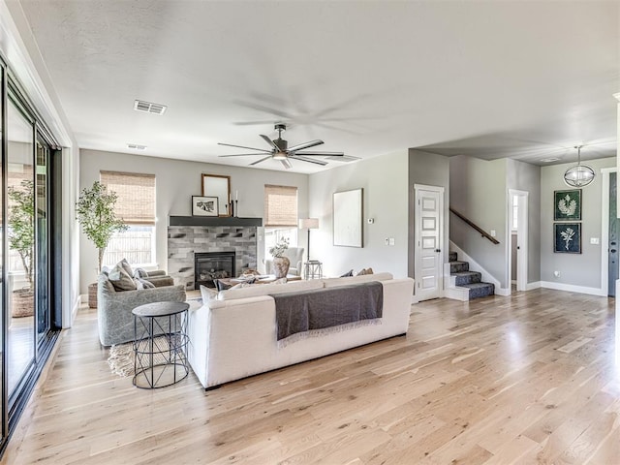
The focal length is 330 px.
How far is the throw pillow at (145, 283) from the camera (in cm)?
406.2
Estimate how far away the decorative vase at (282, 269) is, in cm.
550.0
